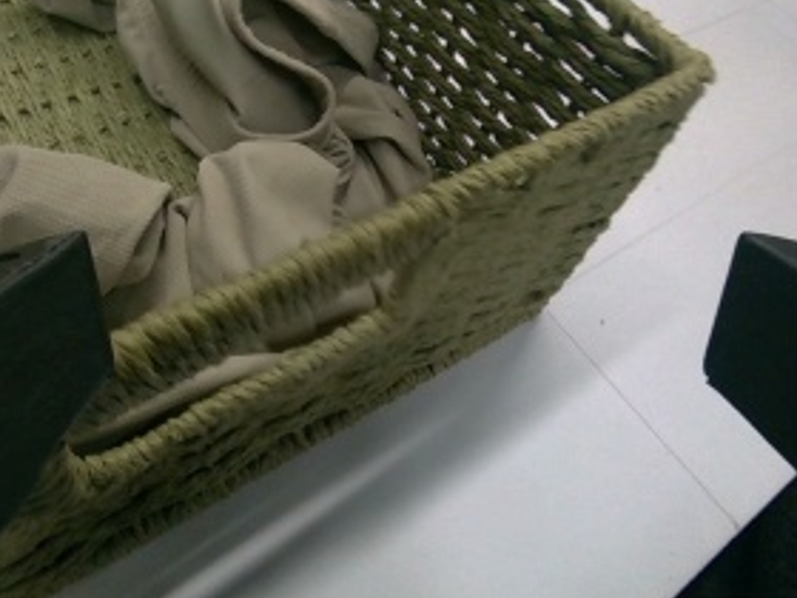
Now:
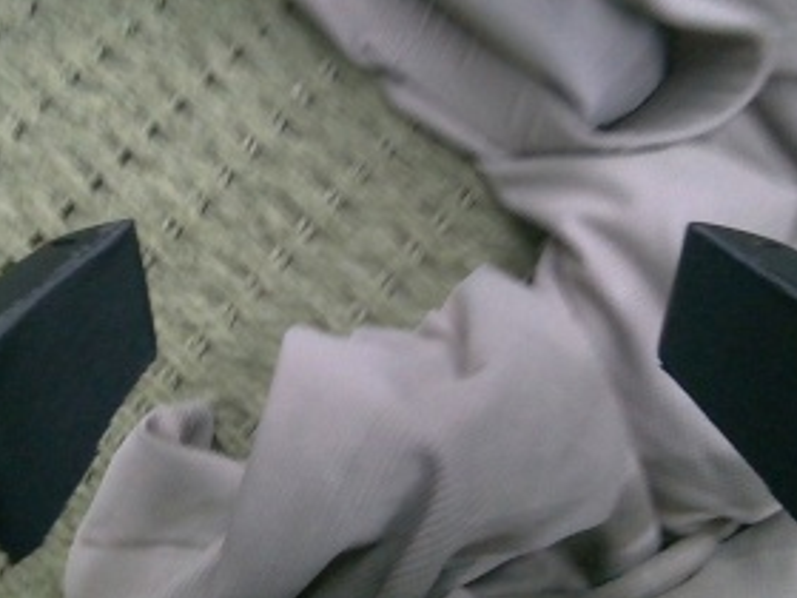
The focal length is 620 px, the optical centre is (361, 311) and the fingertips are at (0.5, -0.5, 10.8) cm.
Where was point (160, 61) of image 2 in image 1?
[46, 82]
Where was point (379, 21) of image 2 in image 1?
[169, 79]
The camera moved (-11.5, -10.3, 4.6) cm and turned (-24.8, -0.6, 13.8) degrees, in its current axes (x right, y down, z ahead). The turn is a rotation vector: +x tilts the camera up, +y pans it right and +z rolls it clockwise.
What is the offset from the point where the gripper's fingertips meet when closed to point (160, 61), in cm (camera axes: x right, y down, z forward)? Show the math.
Match in image 1: (46, 82)
Lens distortion: small
Corrected for the turn = (46, 82) rotated by (24.8, 0.6, -13.8) degrees = (-129, -182)
Shift in x = -129 − 160 = -289 px
Pixels from centre = -129 − 361 = -490 px
Depth = (focal length × move right − pixels from centre × move ahead) ÷ shift = (620 × (-11.5) − (-490) × 4.6) ÷ (-289) = (-7130 − (-2254)) ÷ (-289) = -4876 ÷ (-289) = 16.9 cm
Right of the camera = (x − centre x) × depth ÷ focal length = (160 − 361) × 16.9 ÷ 620 = -5.5 cm
Down from the camera = (y − centre y) × depth ÷ focal length = (61 − 311) × 16.9 ÷ 620 = -6.8 cm
Offset = (right, down, depth) − fingertips = (-5.5, -6.8, 16.9) − (0.5, -0.5, 10.8) = (-6.0, -6.3, 6.1) cm
Is that point where the fingertips would close? no
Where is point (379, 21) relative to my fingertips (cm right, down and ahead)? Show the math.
Match in image 1: (169, 79)
Lens distortion: small
Corrected for the turn = (169, 79) rotated by (24.8, 0.6, -13.8) degrees = (16, -231)
Shift in x = 16 − 379 = -363 px
Pixels from centre = 16 − 361 = -345 px
Depth = (focal length × move right − pixels from centre × move ahead) ÷ shift = (620 × (-11.5) − (-345) × 4.6) ÷ (-363) = (-7130 − (-1587)) ÷ (-363) = -5543 ÷ (-363) = 15.3 cm
Right of the camera = (x − centre x) × depth ÷ focal length = (379 − 361) × 15.3 ÷ 620 = 0.4 cm
Down from the camera = (y − centre y) × depth ÷ focal length = (21 − 311) × 15.3 ÷ 620 = -7.2 cm
Offset = (right, down, depth) − fingertips = (0.4, -7.2, 15.3) − (0.5, -0.5, 10.8) = (-0.1, -6.7, 4.5) cm
Is that point where the fingertips would close? no
